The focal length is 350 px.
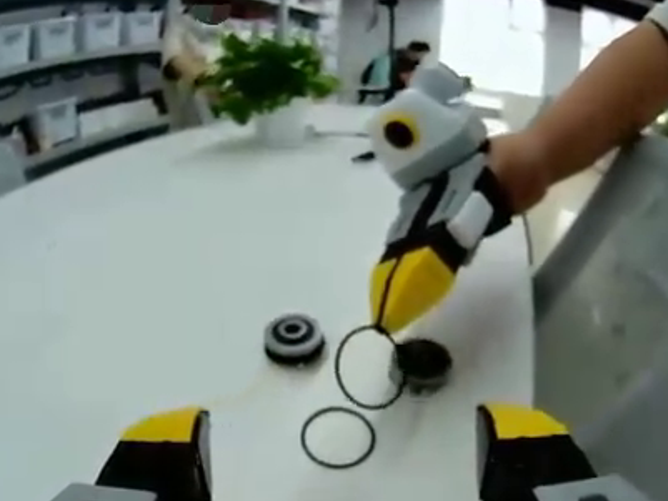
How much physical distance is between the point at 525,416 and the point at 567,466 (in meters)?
0.027

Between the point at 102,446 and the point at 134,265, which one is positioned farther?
the point at 134,265

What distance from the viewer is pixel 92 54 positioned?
1519mm

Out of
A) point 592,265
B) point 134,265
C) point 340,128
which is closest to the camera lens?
point 592,265

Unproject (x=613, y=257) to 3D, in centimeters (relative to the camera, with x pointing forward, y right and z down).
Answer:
(25.1, 25.7, 0.7)

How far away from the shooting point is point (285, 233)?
427 millimetres

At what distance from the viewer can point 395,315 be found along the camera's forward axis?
18.0 centimetres

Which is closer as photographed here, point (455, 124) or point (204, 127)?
point (455, 124)

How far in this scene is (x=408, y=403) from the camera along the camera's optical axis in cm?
21.0

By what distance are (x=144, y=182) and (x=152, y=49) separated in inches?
75.16

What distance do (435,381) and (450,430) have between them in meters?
0.033

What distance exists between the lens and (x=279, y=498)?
0.496 ft

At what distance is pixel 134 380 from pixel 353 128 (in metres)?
1.037

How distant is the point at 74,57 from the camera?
1.422 meters

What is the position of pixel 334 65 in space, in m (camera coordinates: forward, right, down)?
(4.175, -0.006, -2.410)

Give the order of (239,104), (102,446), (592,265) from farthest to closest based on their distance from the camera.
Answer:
(239,104) > (592,265) > (102,446)

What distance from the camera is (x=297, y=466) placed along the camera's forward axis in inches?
6.68

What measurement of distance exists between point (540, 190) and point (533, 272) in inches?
5.39

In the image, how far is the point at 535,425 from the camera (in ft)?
0.270

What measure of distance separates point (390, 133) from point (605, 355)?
9.94 inches

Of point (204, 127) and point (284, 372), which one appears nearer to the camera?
point (284, 372)

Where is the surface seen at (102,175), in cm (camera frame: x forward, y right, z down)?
(71.5, -56.4, -18.1)

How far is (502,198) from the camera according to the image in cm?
23.1
